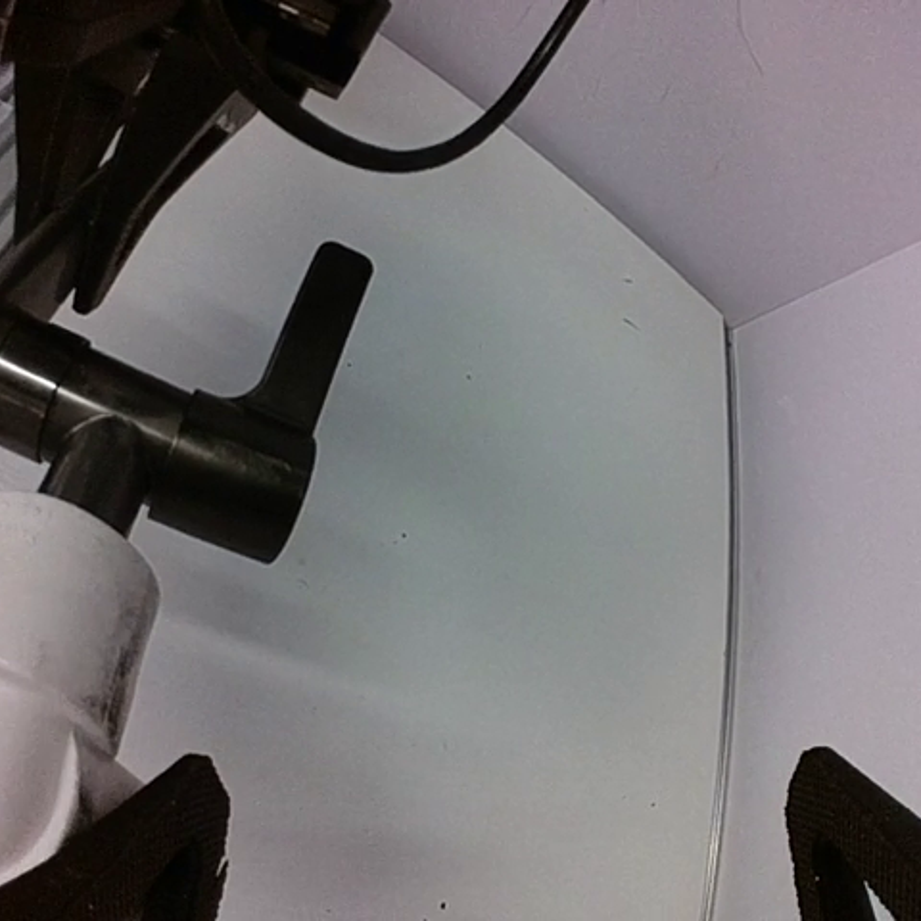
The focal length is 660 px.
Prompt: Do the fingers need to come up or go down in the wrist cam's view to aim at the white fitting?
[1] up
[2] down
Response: [1]

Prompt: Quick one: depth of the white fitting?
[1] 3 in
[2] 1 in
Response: [1]

